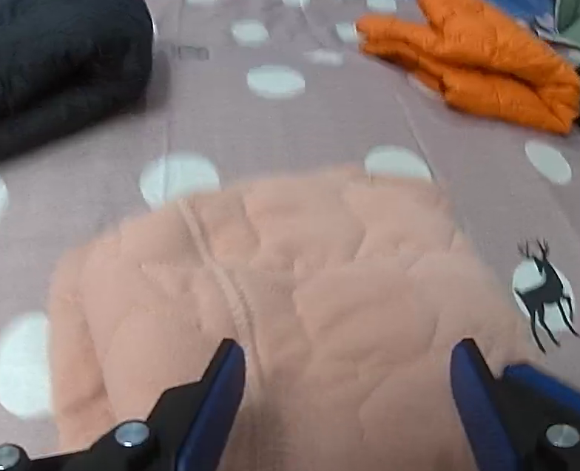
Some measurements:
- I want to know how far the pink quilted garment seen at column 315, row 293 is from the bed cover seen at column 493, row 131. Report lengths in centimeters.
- 41.1 cm.
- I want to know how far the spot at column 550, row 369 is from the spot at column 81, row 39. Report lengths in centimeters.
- 47.5 cm.
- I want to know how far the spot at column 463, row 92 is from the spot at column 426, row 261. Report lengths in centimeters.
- 36.5 cm.
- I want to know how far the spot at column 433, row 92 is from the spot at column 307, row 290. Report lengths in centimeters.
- 44.4 cm.
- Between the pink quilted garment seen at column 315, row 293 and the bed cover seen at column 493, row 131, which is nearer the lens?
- The pink quilted garment.
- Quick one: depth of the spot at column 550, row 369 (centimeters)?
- 28.8 cm.
